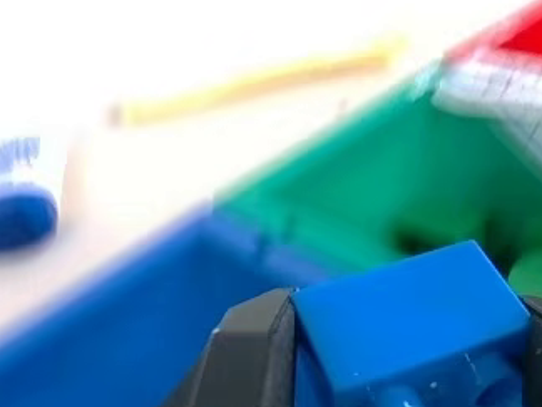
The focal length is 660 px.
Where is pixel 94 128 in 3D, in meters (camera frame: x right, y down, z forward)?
(-0.127, -0.054, 0.509)

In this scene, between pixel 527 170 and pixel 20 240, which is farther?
pixel 20 240

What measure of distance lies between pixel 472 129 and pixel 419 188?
33 mm

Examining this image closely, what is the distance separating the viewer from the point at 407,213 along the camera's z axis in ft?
0.88

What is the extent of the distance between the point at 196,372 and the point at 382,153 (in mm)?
195

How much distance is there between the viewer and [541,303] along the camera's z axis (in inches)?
3.50

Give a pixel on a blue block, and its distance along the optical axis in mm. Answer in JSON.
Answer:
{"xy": [407, 312], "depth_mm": 92}

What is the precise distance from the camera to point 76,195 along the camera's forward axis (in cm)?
42.5

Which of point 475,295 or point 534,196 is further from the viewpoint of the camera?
point 534,196

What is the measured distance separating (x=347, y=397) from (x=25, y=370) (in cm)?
11.9

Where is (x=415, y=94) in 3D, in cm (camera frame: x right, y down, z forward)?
(5.8, -4.3, 26.2)

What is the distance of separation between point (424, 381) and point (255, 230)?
113mm

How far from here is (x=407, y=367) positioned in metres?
0.08

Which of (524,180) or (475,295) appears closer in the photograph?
(475,295)

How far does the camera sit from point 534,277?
8.55 inches

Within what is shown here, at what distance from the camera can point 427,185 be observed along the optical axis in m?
0.27

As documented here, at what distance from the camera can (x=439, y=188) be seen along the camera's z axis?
269 millimetres

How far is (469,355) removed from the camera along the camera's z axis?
0.282ft
